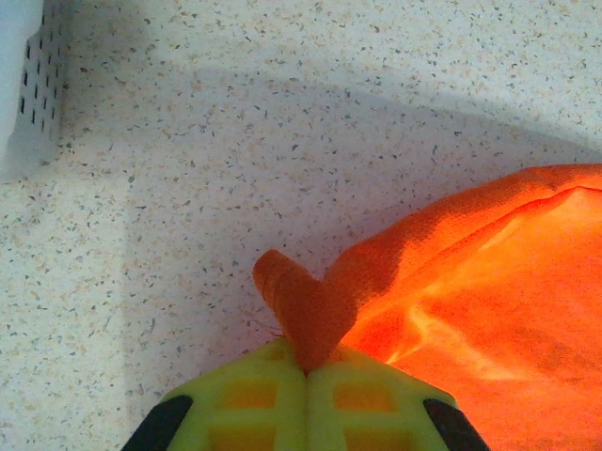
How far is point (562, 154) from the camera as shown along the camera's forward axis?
0.770 feet

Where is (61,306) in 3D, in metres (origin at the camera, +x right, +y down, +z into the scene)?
(-0.126, 0.043, 0.191)

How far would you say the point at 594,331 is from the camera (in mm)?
226

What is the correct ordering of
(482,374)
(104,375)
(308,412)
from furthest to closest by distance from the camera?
(482,374) > (104,375) > (308,412)

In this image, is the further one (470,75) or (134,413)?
(470,75)

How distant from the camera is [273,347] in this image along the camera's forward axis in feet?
0.277

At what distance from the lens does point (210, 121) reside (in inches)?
8.12

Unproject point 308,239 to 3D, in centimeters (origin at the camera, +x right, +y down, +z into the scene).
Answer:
(0.4, 0.8, 21.0)

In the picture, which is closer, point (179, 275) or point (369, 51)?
point (179, 275)

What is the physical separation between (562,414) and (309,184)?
0.210 m

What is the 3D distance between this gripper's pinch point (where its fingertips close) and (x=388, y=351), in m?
0.122

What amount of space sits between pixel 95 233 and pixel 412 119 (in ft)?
0.633

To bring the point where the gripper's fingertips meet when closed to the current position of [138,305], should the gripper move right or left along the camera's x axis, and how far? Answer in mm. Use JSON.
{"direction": "left", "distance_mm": 89}

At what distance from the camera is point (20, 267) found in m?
0.189

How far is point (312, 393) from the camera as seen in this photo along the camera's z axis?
0.216 feet

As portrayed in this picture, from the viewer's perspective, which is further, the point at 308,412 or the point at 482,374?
the point at 482,374

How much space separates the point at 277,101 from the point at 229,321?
0.421ft

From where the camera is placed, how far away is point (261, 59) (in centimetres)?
21.2

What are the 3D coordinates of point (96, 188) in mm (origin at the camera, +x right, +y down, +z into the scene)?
(-111, -20, 196)

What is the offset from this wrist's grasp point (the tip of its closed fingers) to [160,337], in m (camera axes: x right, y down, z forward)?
(-0.077, 0.027, 0.104)

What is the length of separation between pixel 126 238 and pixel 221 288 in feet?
0.190

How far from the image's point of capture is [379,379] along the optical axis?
7.1 centimetres

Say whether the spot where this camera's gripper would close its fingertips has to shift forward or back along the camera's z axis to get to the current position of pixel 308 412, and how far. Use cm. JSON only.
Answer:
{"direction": "back", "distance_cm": 3.1}

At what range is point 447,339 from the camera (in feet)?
0.687

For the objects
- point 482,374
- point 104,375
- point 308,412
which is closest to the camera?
point 308,412

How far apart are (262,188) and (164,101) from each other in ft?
0.241

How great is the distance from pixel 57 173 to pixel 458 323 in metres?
0.238
